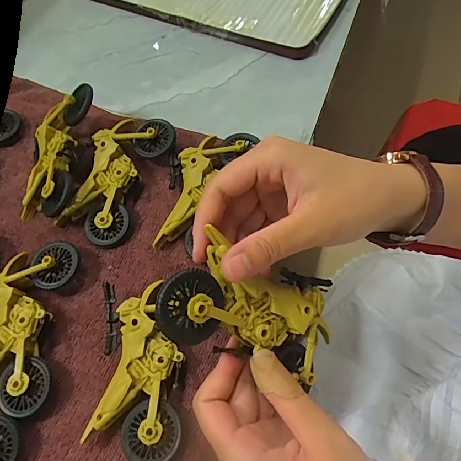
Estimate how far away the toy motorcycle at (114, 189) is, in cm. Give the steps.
Edge pixels: (159, 118), (95, 245)
Actual size ≈ 11.6 cm
Size in pixels = √((159 - 95)² + (245 - 118)²) = 142 px
Focal length ≈ 400 px
Distance = focal length · actual size / size in pixels = 400 · 11.6 / 142 = 32.7 cm
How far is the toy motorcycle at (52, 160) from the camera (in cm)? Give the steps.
Edge pixels: (80, 84), (49, 217)
Actual size ≈ 11.4 cm
Size in pixels = √((80 - 49)² + (217 - 84)²) = 137 px
Distance = focal length · actual size / size in pixels = 400 · 11.4 / 137 = 33.3 cm
